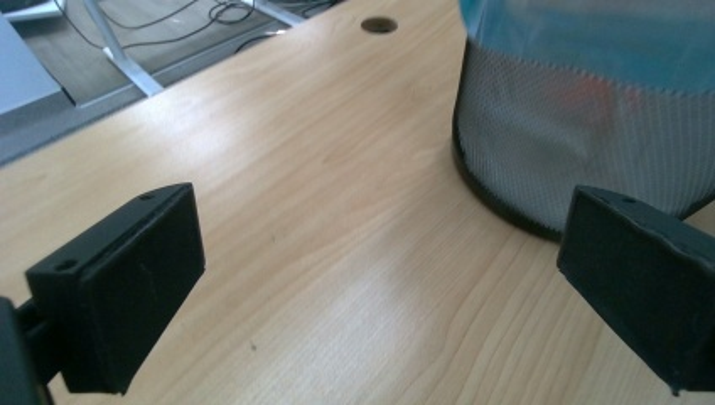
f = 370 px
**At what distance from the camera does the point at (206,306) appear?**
0.240 meters

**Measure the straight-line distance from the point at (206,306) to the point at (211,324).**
0.014 meters

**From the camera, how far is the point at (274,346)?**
0.223 meters

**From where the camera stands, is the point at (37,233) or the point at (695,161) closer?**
the point at (695,161)

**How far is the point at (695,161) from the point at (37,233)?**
0.439 meters

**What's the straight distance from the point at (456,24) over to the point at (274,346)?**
0.441 meters

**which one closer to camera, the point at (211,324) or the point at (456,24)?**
the point at (211,324)

